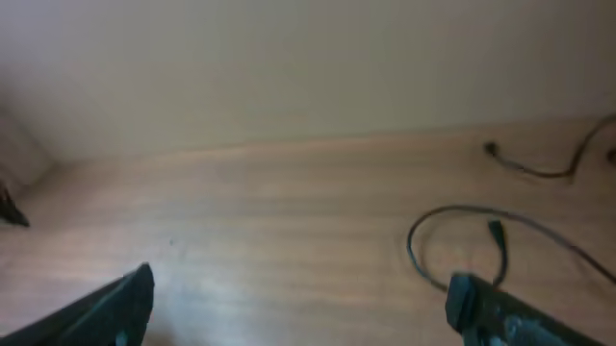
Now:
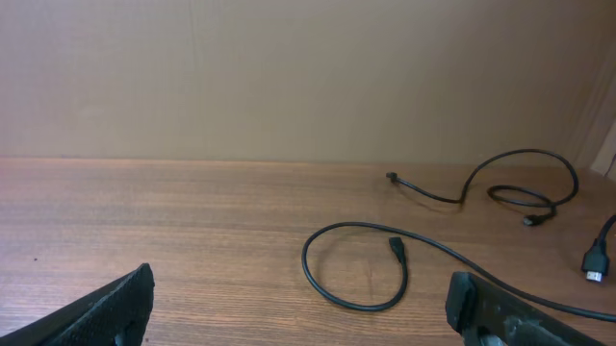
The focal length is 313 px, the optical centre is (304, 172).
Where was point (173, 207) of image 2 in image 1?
[290, 195]
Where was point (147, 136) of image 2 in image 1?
[253, 126]
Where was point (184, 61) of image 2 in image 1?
[276, 58]
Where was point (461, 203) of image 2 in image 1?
[571, 174]
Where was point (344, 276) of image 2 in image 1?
[446, 261]
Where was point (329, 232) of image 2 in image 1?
[430, 217]
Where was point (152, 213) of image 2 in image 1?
[275, 202]
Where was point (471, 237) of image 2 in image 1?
[580, 217]
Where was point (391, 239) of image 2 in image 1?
[490, 223]
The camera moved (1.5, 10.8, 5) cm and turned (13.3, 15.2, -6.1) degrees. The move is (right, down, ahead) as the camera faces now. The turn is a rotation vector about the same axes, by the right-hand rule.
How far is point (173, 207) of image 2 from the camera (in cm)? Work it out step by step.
Match in image 1: (290, 195)
Lens distortion: small
With the camera's turn undone = (290, 195) rotated by (-13.3, -15.2, 6.1) degrees = (194, 268)
Disparity in y = 268 - 207 = 61 px
Pixels from centre = 268 - 172 = 96 px
Depth = (focal length * move down - pixels from centre * move ahead) / disparity = (313 * 10.8 - 96 * 5) / 61 = (3380.4 - 480) / 61 = 2900.4 / 61 = 47.5 cm
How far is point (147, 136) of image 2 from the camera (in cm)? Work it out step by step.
Match in image 1: (253, 126)
Lens distortion: small
With the camera's turn undone = (253, 126) rotated by (-13.3, -15.2, 6.1) degrees = (164, 188)
Disparity in y = 188 - 136 = 52 px
Pixels from centre = 188 - 172 = 16 px
Depth = (focal length * move down - pixels from centre * move ahead) / disparity = (313 * 10.8 - 16 * 5) / 52 = (3380.4 - 80) / 52 = 3300.4 / 52 = 63.5 cm
